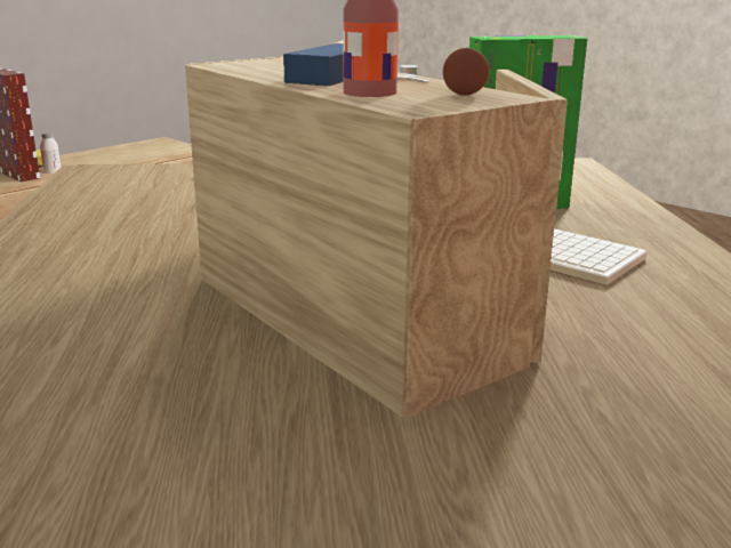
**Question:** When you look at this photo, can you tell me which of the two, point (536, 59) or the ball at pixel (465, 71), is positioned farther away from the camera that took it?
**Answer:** point (536, 59)

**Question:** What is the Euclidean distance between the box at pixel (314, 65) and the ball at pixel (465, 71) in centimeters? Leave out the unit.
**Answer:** 16.0

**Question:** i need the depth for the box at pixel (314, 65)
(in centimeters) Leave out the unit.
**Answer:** 78.1

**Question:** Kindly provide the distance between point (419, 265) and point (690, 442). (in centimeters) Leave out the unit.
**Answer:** 28.5

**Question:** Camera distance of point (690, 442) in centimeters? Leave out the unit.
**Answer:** 69.1

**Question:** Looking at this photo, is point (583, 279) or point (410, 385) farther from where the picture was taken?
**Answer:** point (583, 279)

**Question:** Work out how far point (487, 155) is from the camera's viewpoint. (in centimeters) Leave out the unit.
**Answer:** 68.4

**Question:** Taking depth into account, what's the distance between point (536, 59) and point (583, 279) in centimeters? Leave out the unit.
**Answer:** 39.0

